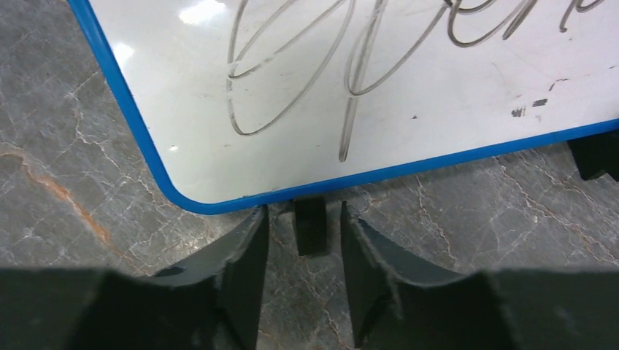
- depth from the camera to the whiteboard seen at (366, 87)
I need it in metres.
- 0.122 m
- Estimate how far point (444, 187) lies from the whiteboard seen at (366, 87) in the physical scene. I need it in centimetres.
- 7.7 cm
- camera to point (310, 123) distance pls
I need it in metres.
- 0.127 m
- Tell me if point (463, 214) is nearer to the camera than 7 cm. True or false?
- false
